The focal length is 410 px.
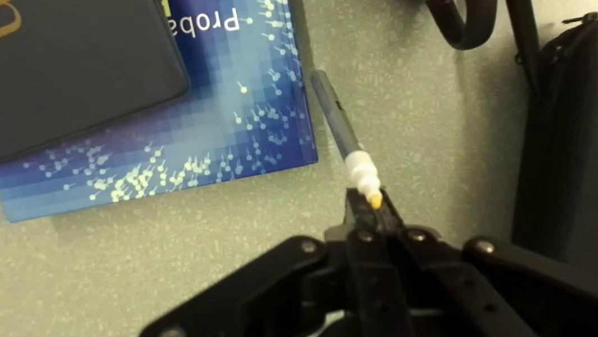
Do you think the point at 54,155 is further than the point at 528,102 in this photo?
No

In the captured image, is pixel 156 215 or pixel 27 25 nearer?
pixel 27 25

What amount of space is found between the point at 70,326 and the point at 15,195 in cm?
12.1

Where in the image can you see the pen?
[341,125]

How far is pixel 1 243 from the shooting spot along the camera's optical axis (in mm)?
309

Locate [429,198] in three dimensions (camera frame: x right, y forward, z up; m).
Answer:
(0.100, 0.319, -0.023)

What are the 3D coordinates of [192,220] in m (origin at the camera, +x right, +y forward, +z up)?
(-0.081, 0.312, -0.040)

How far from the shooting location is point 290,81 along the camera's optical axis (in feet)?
0.858

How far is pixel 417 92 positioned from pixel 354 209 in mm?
181

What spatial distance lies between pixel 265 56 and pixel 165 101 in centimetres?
6.8

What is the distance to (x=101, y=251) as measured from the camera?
1.028 feet

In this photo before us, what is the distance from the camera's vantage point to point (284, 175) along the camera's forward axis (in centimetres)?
31.0

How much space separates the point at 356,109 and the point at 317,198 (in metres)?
0.073

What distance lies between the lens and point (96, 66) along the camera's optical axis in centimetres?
22.6

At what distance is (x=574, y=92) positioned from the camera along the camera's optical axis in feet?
0.854

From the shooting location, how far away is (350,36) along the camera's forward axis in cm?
29.3

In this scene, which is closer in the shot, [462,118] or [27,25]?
[27,25]

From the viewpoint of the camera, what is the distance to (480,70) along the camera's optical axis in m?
0.303
